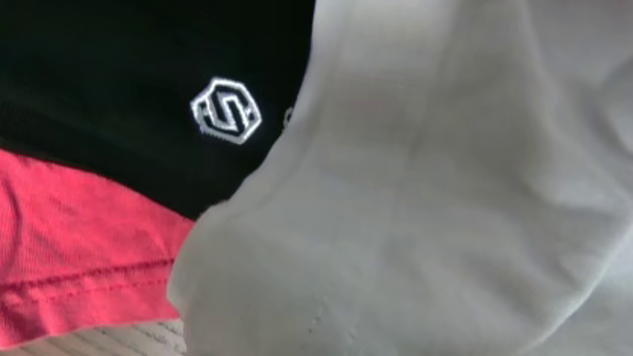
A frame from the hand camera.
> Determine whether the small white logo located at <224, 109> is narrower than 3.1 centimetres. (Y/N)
Y.
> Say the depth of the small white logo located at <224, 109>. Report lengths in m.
0.125 metres.
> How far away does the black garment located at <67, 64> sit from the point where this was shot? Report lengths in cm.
12.1 centimetres.
